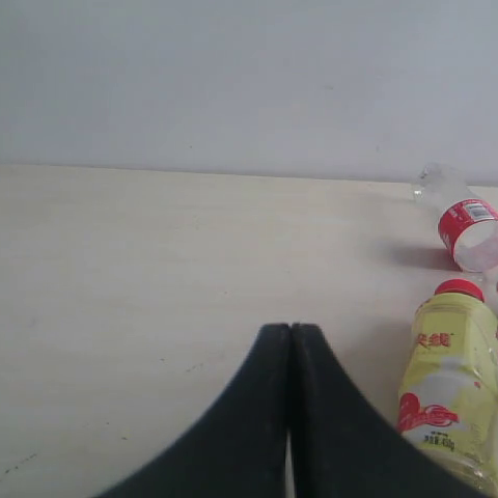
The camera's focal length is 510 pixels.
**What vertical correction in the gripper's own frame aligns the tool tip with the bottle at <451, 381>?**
Down: 125 millimetres

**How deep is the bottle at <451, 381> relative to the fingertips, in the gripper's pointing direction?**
157 millimetres

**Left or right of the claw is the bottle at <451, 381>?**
Right

